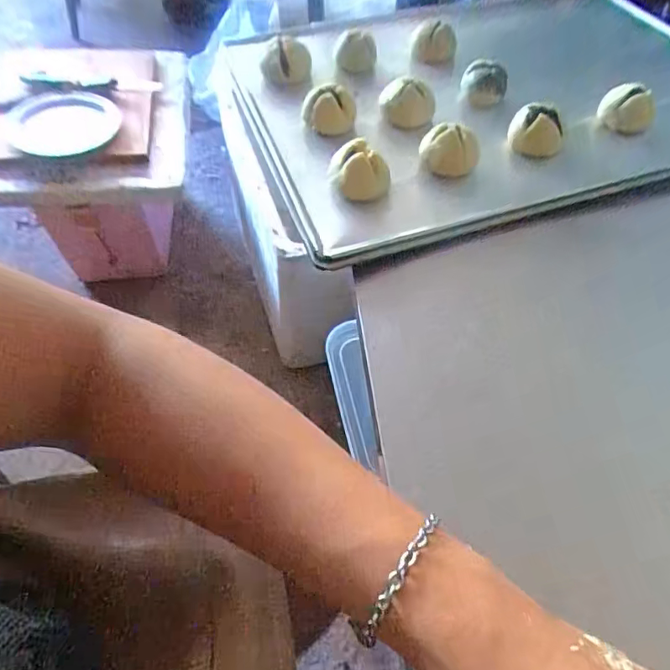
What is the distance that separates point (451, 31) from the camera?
0.526m

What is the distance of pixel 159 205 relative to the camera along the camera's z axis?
1.121 metres

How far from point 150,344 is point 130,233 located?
3.424 feet

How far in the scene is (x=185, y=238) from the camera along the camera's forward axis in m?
1.308

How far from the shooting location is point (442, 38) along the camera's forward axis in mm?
520

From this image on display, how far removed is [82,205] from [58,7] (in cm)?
158.4

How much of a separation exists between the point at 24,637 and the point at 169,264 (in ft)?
3.600

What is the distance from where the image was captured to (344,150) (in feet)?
1.257

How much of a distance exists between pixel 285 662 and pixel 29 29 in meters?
2.636

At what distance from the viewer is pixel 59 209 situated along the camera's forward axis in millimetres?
1102

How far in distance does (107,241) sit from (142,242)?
0.079 metres

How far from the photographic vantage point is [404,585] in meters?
0.201

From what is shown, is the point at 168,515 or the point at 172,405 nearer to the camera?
the point at 172,405

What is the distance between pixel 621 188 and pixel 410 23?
291mm

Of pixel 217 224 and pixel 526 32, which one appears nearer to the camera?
pixel 526 32

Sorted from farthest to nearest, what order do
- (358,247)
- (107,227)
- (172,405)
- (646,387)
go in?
1. (107,227)
2. (646,387)
3. (358,247)
4. (172,405)

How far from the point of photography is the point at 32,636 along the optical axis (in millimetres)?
350

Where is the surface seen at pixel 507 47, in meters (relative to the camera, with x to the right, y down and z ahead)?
(0.198, -0.331, 0.592)

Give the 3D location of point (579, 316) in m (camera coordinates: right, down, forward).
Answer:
(0.188, -0.014, 0.395)

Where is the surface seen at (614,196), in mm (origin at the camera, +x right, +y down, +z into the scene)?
(214, -107, 395)

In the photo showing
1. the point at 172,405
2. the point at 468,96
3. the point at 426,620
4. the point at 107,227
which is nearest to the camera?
the point at 426,620

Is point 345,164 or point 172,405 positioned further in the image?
point 345,164

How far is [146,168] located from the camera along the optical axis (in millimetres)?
1082
